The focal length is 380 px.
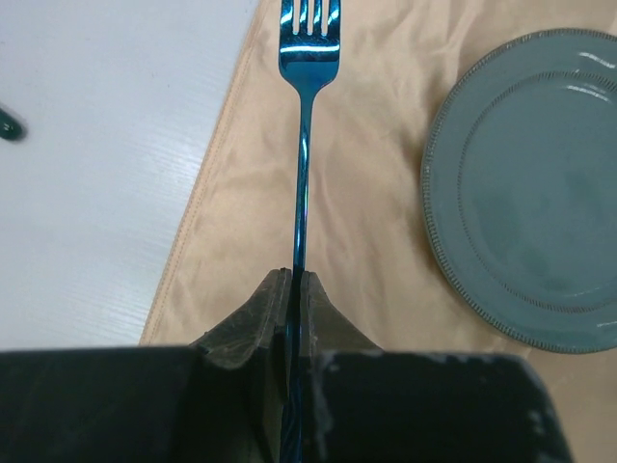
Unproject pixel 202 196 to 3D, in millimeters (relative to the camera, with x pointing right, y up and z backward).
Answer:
(-72, 26, -249)

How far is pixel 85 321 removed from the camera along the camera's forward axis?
0.24m

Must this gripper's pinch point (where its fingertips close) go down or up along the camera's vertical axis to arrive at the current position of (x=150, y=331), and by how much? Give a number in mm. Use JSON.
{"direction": "down", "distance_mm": 46}

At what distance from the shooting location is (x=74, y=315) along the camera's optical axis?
0.24m

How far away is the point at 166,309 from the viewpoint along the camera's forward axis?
24.5 centimetres

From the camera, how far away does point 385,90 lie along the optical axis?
0.26 meters

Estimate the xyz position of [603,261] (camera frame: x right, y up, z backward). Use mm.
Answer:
(207, -19, -266)

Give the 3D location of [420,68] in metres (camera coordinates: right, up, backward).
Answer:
(0.076, 0.118, -0.264)

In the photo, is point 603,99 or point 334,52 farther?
point 603,99

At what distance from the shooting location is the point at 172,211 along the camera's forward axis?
0.25 meters

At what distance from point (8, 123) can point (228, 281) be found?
16.9 cm

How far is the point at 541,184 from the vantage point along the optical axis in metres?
0.26

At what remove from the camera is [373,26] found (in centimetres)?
26.2

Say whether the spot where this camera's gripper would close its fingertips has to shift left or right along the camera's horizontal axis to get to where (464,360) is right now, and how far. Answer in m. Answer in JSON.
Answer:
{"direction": "right", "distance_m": 0.018}

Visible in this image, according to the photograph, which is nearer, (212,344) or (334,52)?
(212,344)

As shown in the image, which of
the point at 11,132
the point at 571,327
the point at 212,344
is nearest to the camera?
the point at 212,344

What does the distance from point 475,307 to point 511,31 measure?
0.657 feet

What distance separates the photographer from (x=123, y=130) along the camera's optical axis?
24.6cm

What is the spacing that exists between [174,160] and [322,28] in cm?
14.8

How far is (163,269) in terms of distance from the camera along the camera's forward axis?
246mm

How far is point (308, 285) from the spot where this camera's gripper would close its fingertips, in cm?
3.0

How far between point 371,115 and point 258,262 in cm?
12.7

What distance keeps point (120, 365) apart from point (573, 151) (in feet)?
1.04

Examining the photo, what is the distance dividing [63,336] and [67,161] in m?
0.11

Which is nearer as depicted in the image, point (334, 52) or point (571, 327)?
point (334, 52)

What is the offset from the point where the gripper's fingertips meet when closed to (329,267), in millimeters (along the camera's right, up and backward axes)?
(16, -6, -106)

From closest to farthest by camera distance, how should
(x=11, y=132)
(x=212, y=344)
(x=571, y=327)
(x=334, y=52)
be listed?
(x=212, y=344) < (x=334, y=52) < (x=11, y=132) < (x=571, y=327)
